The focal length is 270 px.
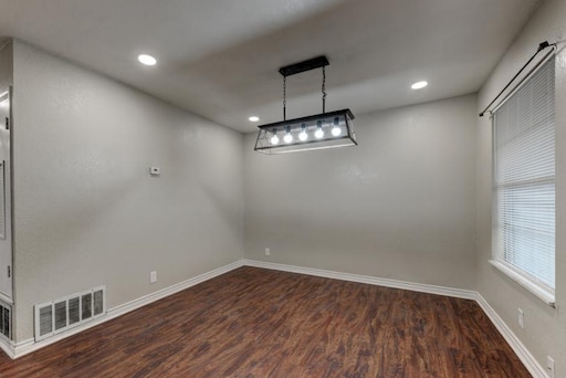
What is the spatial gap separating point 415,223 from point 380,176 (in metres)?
0.85

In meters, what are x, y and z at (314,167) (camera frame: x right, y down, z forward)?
(0.51, -0.37, 4.77)

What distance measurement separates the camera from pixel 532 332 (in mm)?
2222

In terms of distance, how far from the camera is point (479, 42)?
8.59 ft

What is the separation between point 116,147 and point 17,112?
0.92 metres

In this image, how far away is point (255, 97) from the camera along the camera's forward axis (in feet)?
12.0

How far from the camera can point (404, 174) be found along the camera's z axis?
165 inches

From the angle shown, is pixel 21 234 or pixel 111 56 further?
pixel 111 56

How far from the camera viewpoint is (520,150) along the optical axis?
2629mm

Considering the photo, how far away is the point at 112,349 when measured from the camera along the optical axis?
2169 mm

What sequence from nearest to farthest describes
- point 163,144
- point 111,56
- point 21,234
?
point 21,234
point 111,56
point 163,144

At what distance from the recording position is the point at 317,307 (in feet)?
10.9

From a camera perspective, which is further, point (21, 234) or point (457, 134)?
point (457, 134)

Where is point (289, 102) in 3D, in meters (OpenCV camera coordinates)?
(0.05, -1.22, 3.85)

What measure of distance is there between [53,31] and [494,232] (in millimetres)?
4706

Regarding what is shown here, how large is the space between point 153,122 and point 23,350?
2742mm

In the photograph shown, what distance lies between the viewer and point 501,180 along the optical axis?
304 cm

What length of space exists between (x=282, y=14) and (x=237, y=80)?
1.17 metres

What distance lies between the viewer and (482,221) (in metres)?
3.54

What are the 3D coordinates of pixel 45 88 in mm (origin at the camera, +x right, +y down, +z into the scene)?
(-2236, -937, 2302)

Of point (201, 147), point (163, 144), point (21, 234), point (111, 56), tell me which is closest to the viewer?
point (21, 234)

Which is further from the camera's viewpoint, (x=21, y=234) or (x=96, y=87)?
(x=96, y=87)

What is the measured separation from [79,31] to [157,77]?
0.91 m
